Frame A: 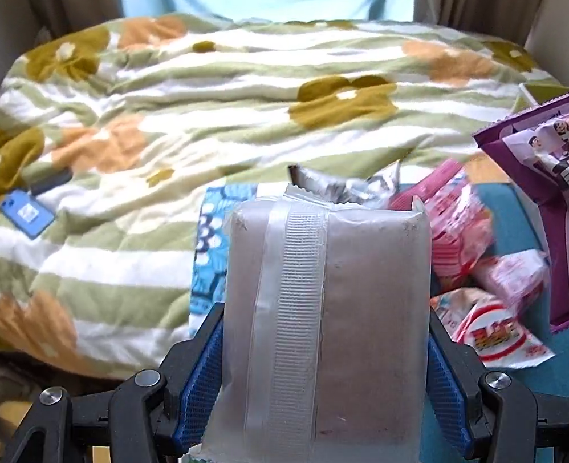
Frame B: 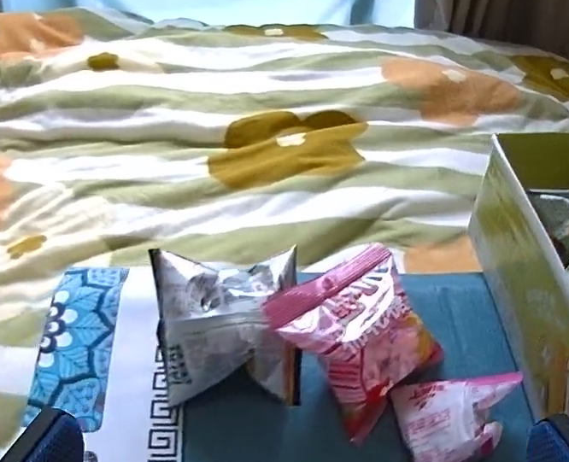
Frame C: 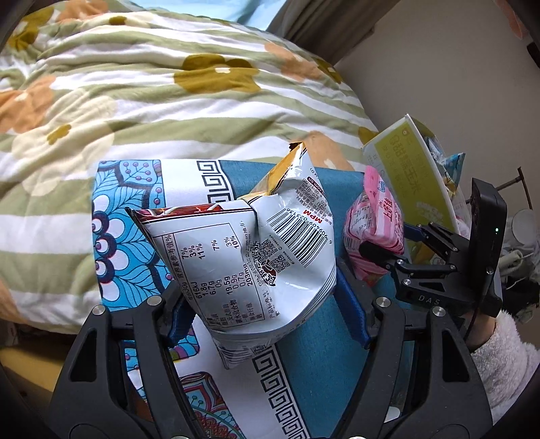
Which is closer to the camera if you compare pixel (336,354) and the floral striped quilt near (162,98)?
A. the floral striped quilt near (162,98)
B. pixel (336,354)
B

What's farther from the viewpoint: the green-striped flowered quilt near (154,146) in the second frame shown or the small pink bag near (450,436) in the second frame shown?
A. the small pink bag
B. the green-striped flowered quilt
B

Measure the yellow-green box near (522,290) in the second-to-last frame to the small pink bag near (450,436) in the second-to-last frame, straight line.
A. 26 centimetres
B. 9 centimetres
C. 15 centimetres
C

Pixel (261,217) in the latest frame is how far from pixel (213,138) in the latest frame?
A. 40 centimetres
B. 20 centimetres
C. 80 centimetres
A

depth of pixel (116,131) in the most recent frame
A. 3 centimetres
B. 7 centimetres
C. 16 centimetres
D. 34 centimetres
D

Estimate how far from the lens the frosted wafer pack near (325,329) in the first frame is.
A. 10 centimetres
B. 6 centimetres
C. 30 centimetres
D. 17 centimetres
A

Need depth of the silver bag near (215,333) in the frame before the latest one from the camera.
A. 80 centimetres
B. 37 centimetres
B

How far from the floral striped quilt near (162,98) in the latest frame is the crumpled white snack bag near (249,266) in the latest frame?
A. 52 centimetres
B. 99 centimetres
A

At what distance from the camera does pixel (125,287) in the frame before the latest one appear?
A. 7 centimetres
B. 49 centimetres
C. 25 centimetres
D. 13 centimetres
B

